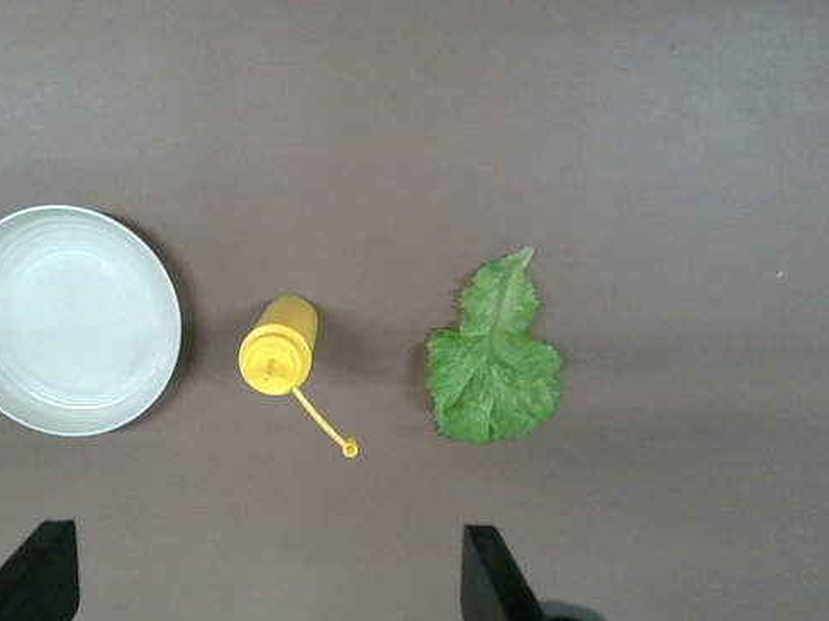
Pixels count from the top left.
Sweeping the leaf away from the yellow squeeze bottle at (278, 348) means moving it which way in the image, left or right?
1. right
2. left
1
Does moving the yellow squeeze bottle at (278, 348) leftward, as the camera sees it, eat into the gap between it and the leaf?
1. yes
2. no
2
